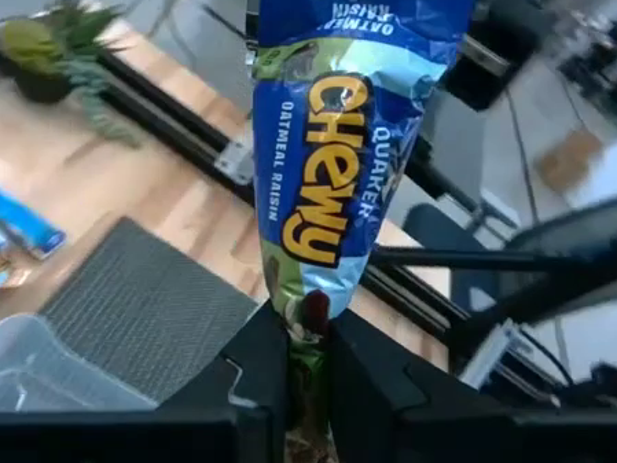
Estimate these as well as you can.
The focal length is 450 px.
From where this photo was taken, how far away is the blue granola bar located at 341,139?
0.081 m

Which is closest to the camera between the surface at 506,144 and the surface at 290,437?
the surface at 290,437

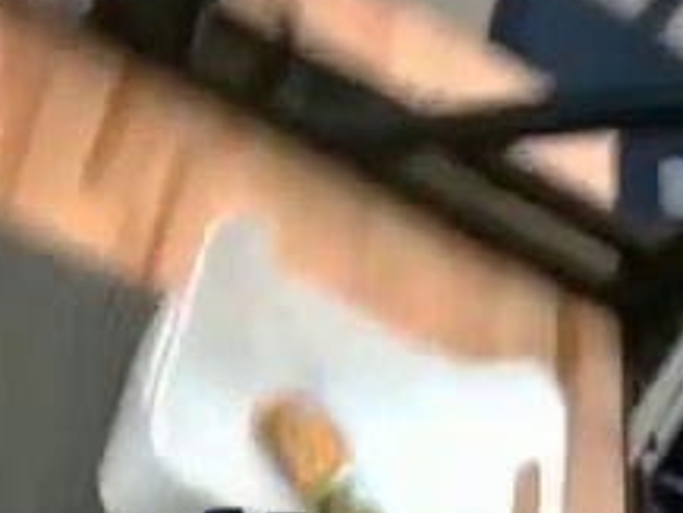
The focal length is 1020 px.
From where this photo was taken, how far away is the surface at 388,234?
0.626 m

Which is closest to the camera between the surface at 319,448 and the surface at 502,278?
the surface at 319,448

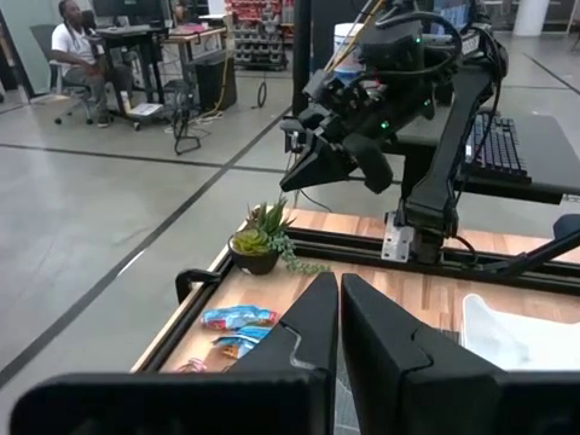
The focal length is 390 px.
From where this photo was taken, how far away is the surface at 17,110?
4.988 m

Which is closest to the camera between the surface at 332,34 and the small green plant located at 262,236?
the small green plant located at 262,236

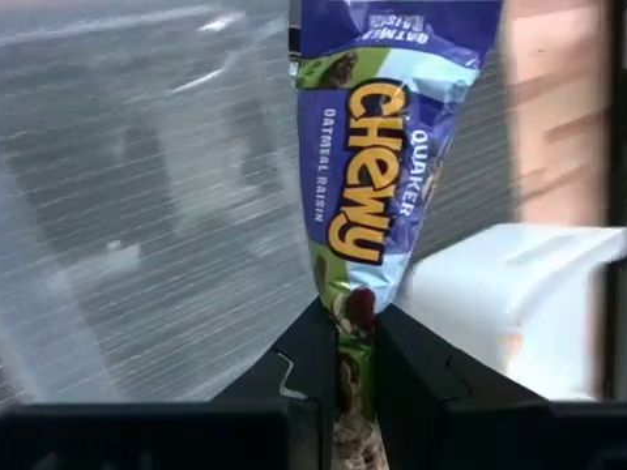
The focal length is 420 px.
From where this photo was taken, how far away is the surface at 50,222?
0.171 m

Which is closest to the camera between the blue Chewy bar located at 376,157 and the surface at 544,247?
the blue Chewy bar located at 376,157

